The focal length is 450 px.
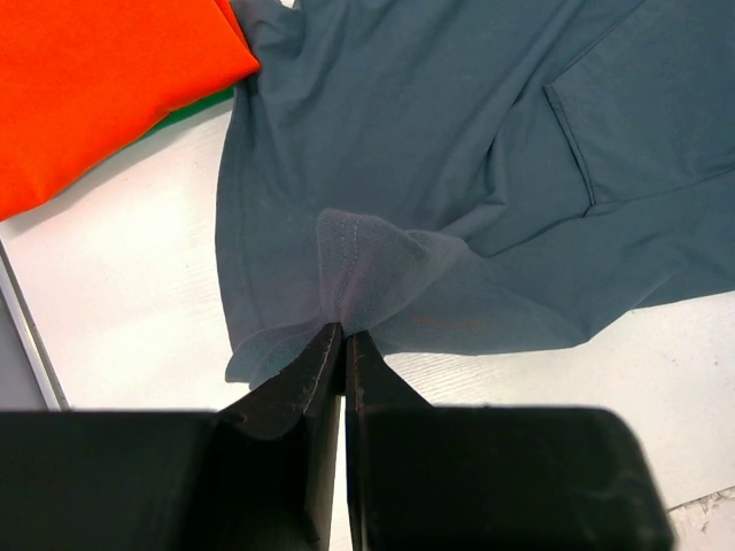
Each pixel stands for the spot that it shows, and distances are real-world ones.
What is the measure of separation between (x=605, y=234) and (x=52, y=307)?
1.552 ft

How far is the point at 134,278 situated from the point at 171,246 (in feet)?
0.139

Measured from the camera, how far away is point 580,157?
0.367 m

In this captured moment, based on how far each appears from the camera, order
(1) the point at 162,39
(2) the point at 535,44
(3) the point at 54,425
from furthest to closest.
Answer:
(2) the point at 535,44 > (1) the point at 162,39 > (3) the point at 54,425

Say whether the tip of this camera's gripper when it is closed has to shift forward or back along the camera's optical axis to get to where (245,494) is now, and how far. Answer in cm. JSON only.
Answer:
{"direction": "back", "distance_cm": 11.0}

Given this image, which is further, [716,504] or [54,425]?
[716,504]

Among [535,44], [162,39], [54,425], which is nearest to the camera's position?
[54,425]

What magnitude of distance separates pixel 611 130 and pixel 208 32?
32.1cm

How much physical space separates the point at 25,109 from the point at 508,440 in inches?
15.86

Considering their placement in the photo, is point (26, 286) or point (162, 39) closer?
point (162, 39)

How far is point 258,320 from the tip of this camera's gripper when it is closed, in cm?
24.3

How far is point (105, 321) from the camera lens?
0.382m

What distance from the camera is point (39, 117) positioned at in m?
0.318

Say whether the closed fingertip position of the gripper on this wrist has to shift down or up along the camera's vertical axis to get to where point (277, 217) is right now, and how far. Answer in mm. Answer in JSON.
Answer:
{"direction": "up", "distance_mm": 71}

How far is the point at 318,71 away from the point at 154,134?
147mm

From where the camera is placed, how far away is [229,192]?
37.3 centimetres

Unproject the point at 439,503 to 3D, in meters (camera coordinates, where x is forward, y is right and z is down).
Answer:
(0.030, 0.005, 0.015)

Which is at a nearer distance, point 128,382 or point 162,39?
point 162,39

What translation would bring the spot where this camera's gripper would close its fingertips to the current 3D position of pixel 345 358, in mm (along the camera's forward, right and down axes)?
(-31, 1, 3)

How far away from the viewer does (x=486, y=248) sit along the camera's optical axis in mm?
373

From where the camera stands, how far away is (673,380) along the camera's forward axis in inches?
14.78

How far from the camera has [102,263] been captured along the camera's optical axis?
0.379m

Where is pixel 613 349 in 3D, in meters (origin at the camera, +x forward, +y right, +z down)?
(0.375, 0.212, 0.056)

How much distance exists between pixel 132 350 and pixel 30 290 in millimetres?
102

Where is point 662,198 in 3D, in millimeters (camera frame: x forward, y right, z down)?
(367, 248, -70)

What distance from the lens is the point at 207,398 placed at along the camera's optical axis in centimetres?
38.4

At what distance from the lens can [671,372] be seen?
37.5 cm
